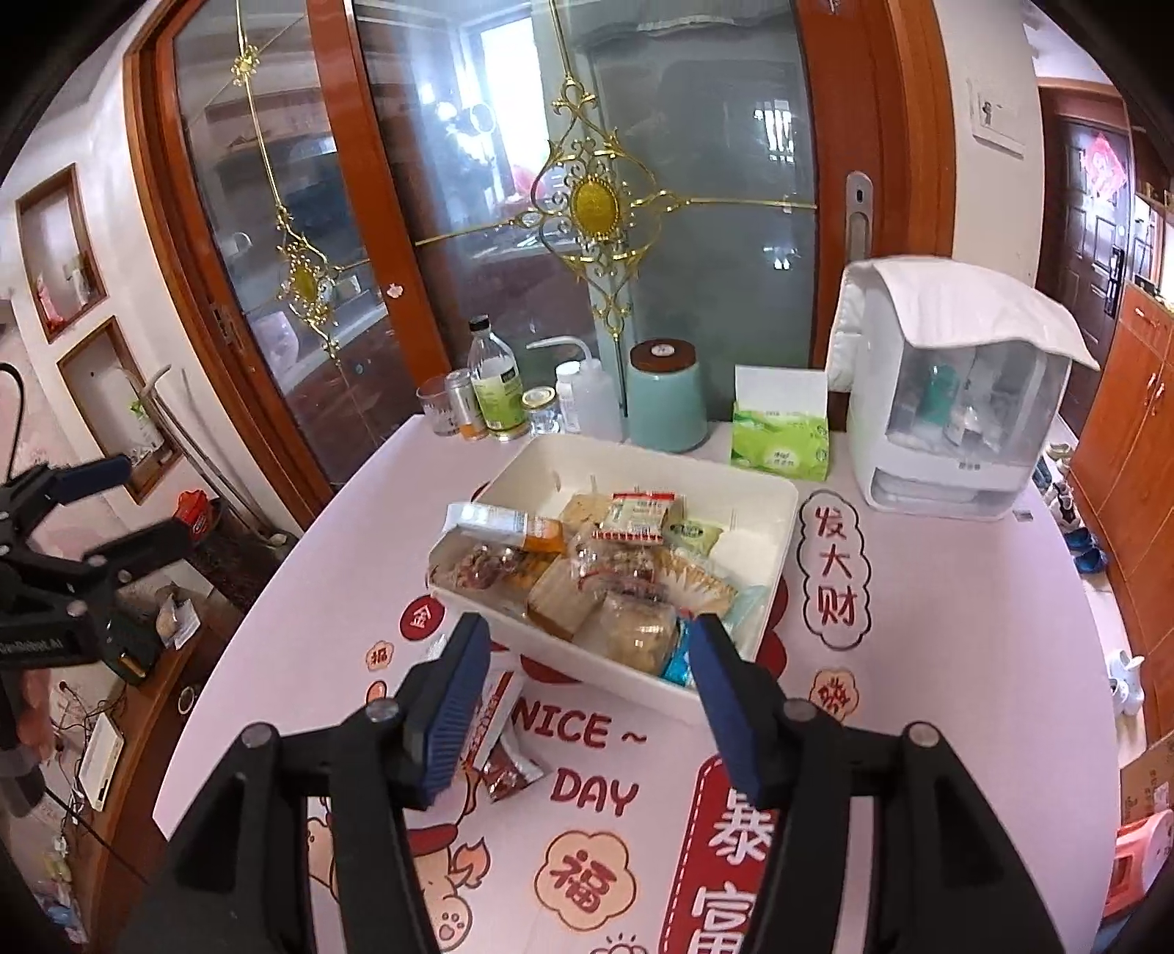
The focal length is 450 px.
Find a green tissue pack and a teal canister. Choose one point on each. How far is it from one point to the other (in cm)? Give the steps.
Green tissue pack: at (782, 437), depth ≈ 51.0 cm
Teal canister: at (665, 397), depth ≈ 54.9 cm
Difference across the image ≈ 15.1 cm
Depth difference = 54.9 − 51.0 = 3.9 cm
Total distance = √(difference across the image² + depth difference²) = √(15.1² + 3.9²) = 15.6 cm
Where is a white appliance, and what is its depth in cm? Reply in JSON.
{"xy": [954, 397], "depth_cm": 35.1}
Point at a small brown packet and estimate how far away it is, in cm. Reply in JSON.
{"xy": [511, 771], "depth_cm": 32.2}
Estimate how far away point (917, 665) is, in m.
0.327
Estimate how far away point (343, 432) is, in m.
1.026
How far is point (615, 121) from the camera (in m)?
0.407
